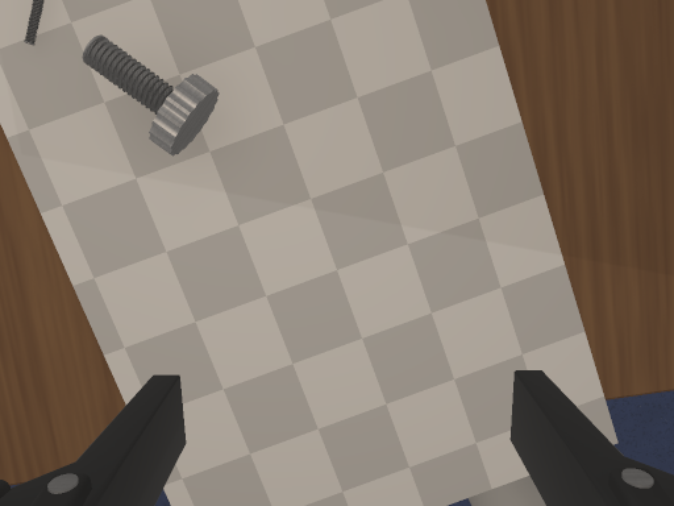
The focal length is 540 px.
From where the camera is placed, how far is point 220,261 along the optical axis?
0.936 ft

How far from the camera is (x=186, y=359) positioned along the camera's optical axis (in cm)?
29.2

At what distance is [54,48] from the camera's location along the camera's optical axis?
0.875ft

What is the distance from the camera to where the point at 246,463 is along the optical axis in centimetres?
30.1

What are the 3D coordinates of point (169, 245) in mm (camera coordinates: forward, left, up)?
(283, 89, 4)

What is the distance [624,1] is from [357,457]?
0.932 feet

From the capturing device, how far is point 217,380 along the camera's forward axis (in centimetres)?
29.4

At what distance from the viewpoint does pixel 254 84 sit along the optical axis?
0.898ft

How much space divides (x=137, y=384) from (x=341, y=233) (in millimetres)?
138

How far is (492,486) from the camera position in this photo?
1.020 feet

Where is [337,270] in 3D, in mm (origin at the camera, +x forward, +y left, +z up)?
(289, 0, -10)

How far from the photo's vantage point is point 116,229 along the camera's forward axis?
28.0 cm

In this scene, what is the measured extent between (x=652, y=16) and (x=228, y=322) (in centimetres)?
27.6

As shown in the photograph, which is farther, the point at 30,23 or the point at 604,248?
the point at 604,248

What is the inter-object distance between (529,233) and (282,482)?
0.643 feet

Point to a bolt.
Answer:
(152,91)
